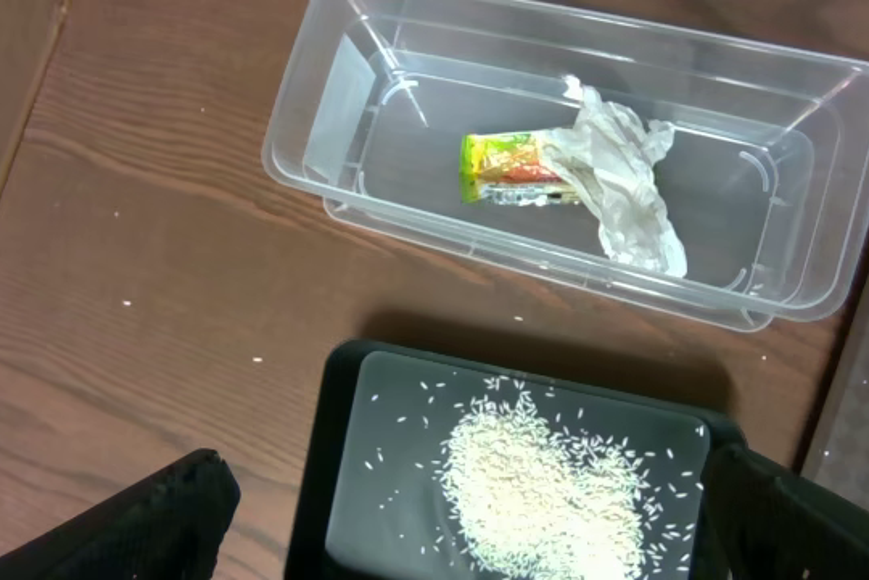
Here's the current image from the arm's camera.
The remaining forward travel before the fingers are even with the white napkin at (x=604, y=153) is 9.9 in.
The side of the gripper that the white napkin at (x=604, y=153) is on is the right.
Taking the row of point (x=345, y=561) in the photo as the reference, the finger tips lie above it.
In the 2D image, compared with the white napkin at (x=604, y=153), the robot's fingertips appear lower.
